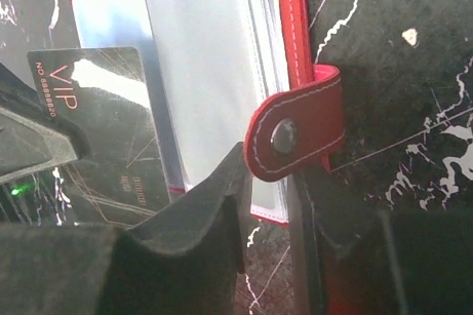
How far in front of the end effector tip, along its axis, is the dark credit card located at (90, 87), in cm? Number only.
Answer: 4.1
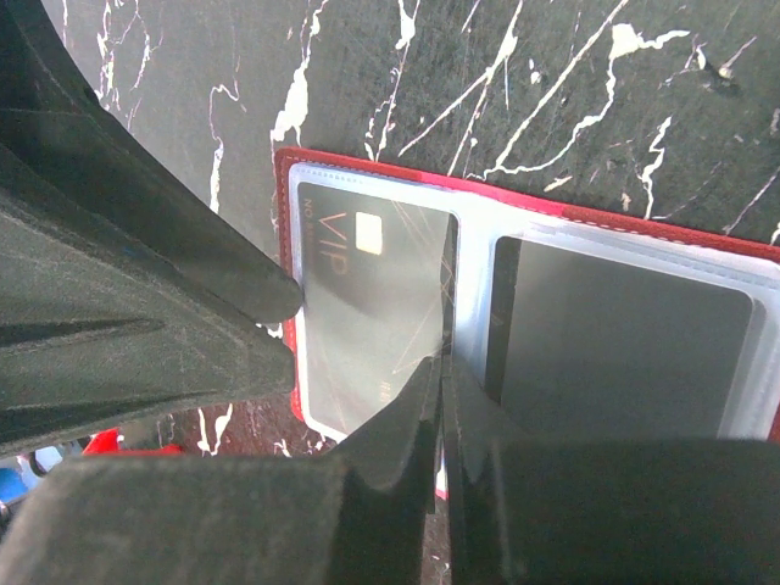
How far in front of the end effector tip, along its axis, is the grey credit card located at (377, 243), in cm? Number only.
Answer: 2.5
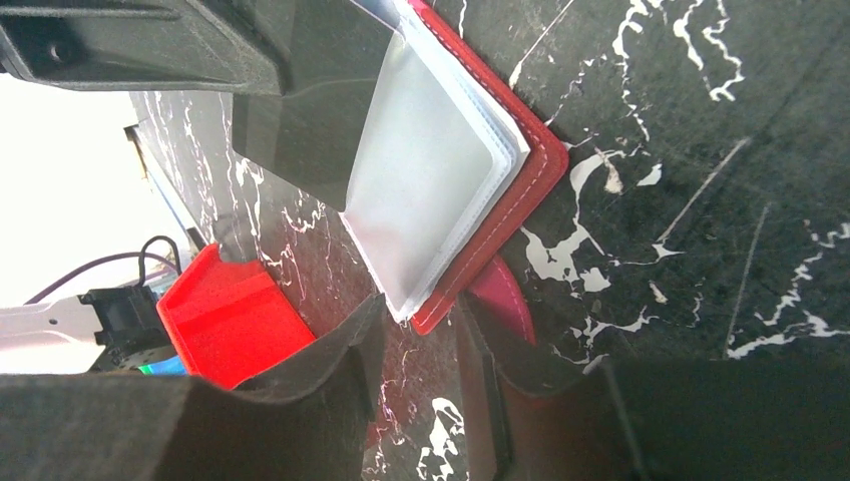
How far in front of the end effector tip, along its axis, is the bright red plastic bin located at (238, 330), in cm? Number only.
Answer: 6.4
